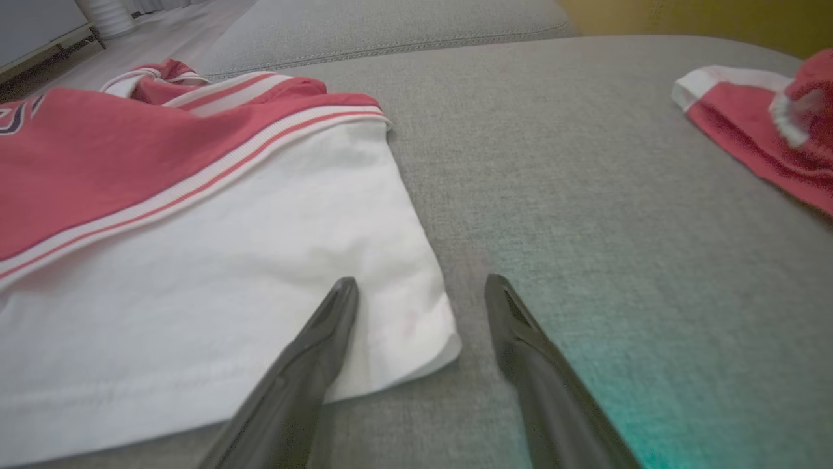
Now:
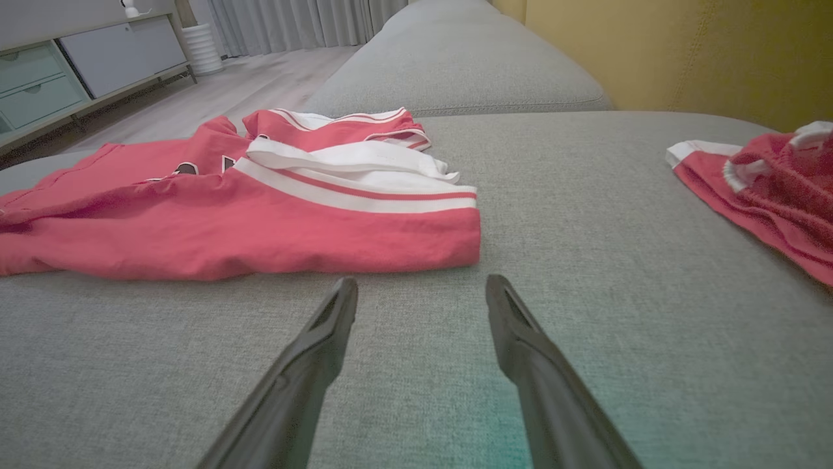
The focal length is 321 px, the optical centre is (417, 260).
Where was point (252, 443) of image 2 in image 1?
on the gripper
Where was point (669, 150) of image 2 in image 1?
[679, 83]
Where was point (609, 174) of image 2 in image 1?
[596, 127]
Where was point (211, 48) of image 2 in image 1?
[117, 4]
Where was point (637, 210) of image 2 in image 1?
[648, 186]
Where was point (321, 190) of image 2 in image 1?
moved
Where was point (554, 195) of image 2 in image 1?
[517, 168]
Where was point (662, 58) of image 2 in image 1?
out of view
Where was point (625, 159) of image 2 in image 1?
[615, 101]
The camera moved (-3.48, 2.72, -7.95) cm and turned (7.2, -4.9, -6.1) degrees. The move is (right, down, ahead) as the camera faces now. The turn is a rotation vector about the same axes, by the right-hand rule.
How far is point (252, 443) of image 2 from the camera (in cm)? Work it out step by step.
Match in image 1: it moves with the camera, so can't triangulate
Depth: about 5.8 cm
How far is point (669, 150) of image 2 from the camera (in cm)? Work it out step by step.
Match in image 1: (679, 83)
Lens distortion: too large to triangulate
Depth: about 22.6 cm
